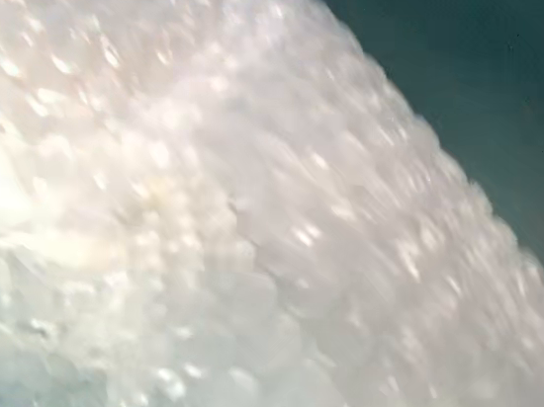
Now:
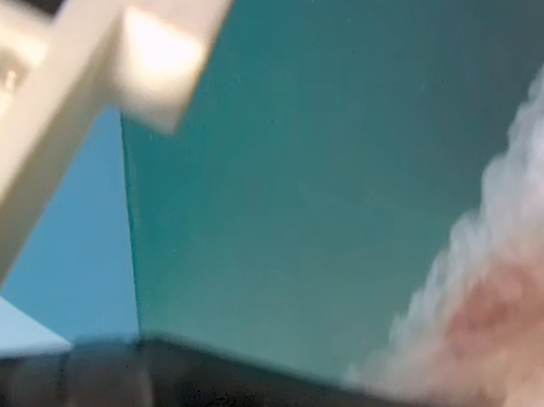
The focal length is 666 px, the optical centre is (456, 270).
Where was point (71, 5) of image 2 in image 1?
out of view
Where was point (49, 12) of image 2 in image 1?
out of view
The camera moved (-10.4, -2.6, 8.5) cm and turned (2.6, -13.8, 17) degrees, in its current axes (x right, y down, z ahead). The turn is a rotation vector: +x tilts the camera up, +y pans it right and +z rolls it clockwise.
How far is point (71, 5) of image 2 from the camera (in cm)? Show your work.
Match in image 1: out of view, so can't triangulate
Depth ~ 9.9 cm
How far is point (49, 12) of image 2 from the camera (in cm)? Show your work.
Match in image 1: out of view, so can't triangulate
Depth ~ 9.8 cm
